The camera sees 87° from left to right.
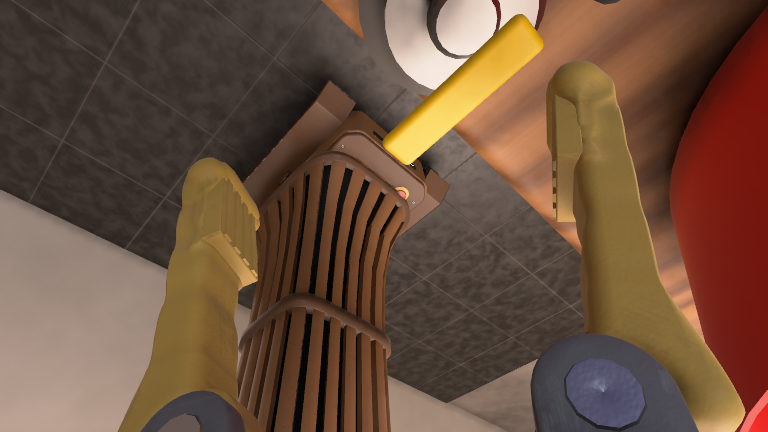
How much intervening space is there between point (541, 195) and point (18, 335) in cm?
135.6

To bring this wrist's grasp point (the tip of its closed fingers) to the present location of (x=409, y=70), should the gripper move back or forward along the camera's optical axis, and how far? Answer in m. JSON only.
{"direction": "forward", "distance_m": 0.075}

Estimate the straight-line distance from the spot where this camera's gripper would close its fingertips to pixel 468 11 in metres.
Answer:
0.093

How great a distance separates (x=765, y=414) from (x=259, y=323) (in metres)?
0.684

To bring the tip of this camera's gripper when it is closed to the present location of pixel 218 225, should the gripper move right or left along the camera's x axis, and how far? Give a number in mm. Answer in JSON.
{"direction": "left", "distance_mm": 45}

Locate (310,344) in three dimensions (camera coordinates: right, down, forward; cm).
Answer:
(-12.1, 21.2, 66.4)

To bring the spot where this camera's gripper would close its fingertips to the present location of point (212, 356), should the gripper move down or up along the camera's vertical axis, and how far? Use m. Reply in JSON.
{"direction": "down", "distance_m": 0.052}

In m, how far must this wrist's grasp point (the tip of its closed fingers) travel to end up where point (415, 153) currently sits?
0.032

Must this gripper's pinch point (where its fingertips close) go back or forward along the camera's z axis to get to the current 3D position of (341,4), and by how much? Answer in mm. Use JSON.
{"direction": "forward", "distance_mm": 84}

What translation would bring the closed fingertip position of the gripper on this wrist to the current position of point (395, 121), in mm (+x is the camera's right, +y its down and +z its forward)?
(32, -247, 1015)

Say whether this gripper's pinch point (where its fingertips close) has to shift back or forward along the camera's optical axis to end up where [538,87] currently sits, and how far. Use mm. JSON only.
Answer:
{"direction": "forward", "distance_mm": 116}

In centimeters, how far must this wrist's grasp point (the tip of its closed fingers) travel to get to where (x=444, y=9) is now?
8.9

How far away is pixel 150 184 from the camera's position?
124.7cm

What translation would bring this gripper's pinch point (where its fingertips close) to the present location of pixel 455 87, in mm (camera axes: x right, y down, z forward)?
(25, -25, 13)

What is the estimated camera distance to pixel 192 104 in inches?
42.99

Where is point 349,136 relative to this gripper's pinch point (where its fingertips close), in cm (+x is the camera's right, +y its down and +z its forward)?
(-8.2, -16.6, 82.2)

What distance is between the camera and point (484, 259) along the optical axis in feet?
4.981

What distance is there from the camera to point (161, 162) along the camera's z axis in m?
1.200

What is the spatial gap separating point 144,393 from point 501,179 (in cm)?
129.4

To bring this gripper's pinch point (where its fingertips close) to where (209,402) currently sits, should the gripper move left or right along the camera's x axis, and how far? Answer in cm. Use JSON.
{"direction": "left", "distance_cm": 3.0}
